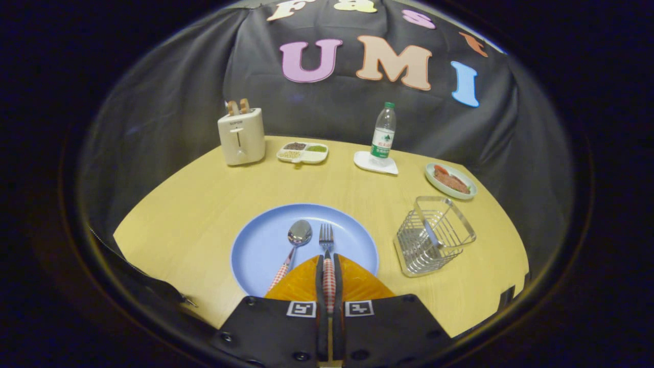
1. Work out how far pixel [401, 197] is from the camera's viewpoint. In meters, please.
0.390 meters.
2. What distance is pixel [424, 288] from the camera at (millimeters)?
189 millimeters.
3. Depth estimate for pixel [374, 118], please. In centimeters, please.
67.3 centimeters.
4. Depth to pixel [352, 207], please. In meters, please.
0.350 meters.
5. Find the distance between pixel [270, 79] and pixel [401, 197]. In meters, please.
0.808 meters.
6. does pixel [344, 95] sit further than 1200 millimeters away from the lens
No.
